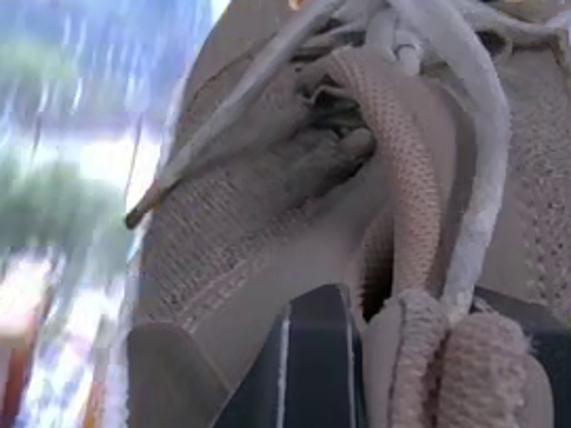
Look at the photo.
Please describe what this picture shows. The picture shows a close-up view of beige, textured footwear with pale laces, with dark gripper parts at the lower edge and a blurred, bright background on the left.
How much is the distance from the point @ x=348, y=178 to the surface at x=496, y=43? 3.6 centimeters
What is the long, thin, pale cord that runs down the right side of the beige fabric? A shoelace.
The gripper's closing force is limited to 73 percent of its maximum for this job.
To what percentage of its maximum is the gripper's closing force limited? The closing force is limited to 73 percent of its maximum.
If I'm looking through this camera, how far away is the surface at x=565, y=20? 14.2 centimeters
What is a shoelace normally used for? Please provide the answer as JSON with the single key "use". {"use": "fastening a shoe securely on the foot"}
